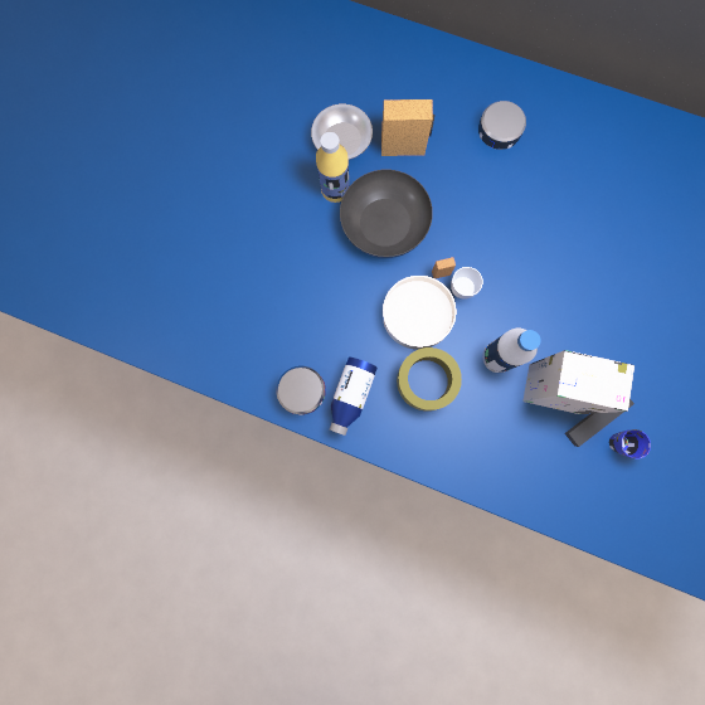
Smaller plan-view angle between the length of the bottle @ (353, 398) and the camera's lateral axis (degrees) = 70
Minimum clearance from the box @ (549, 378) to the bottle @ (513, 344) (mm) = 28
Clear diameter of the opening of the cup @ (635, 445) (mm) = 45
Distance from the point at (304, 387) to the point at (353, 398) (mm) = 91
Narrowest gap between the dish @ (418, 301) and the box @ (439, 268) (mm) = 9
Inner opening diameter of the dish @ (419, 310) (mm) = 126
